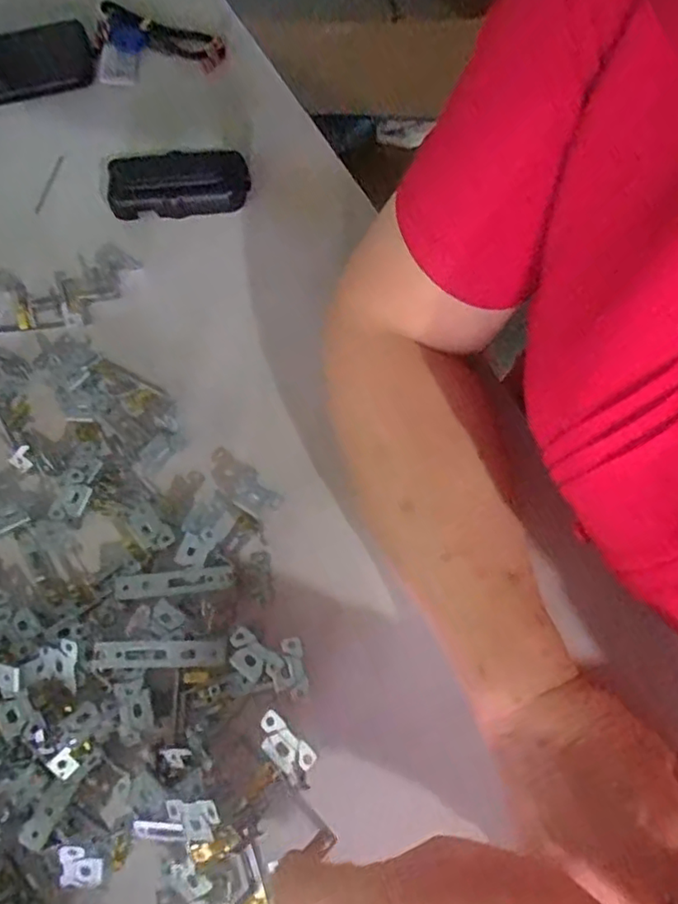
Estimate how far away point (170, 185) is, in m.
0.471
